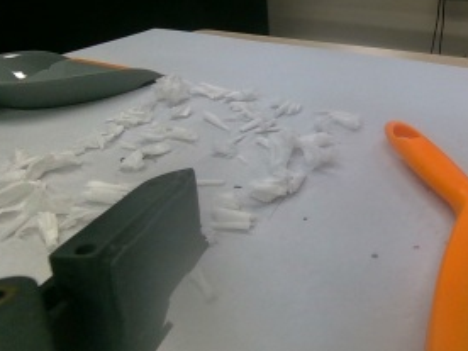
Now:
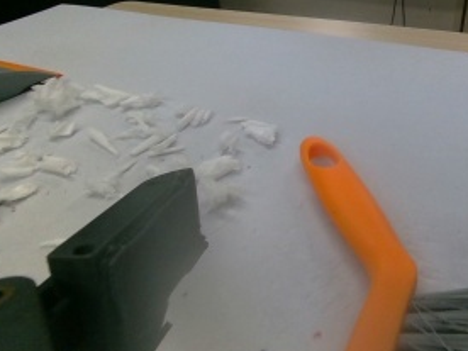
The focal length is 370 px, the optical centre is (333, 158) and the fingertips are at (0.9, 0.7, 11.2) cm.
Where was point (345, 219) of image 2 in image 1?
[431, 173]
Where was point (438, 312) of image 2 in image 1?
out of view
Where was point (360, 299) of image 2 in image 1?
[449, 227]
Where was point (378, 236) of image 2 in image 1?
[462, 181]
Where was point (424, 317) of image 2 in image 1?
out of view
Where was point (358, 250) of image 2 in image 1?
[444, 193]
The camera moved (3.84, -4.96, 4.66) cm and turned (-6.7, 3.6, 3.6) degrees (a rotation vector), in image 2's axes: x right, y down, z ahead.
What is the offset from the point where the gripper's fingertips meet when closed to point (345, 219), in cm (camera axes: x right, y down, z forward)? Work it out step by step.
In image 1: (431, 173)
Lens distortion: small
Without the rotation = (431, 173) rotated by (6.7, -3.6, -3.6) degrees = (406, 124)
Shift in y = 124 - 219 = -95 px
Pixels from centre = 124 - 158 = -34 px
Depth = (focal length * move down - pixels from centre * move ahead) / shift = (370 * (-4.96) - (-34) * 4.66) / (-95) = (-1835.2 - (-158.44)) / (-95) = -1676.76 / (-95) = 17.7 cm
Right of the camera = (x - centre x) * depth / focal length = (345 - 333) * 17.7 / 370 = 0.6 cm
Down from the camera = (y - centre y) * depth / focal length = (219 - 158) * 17.7 / 370 = 2.9 cm
From the fingertips = (right, down, depth) - fingertips = (0.6, 2.9, 17.7) - (0.9, 0.7, 11.2) = (-0.3, 2.2, 6.5) cm
Would the fingertips close on that exact spot? no
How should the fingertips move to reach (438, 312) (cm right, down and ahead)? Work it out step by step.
In image 1: out of view, so can't triangulate
Depth by eye ≈ 13.2 cm
Right of the camera = (x - centre x) * depth / focal length = (438 - 333) * 13.2 / 370 = 3.7 cm
Down from the camera = (y - centre y) * depth / focal length = (312 - 158) * 13.2 / 370 = 5.5 cm
From the fingertips = (right, down, depth) - fingertips = (3.7, 5.5, 13.2) - (0.9, 0.7, 11.2) = (2.8, 4.8, 2.0) cm
Would the fingertips close on that exact spot? no
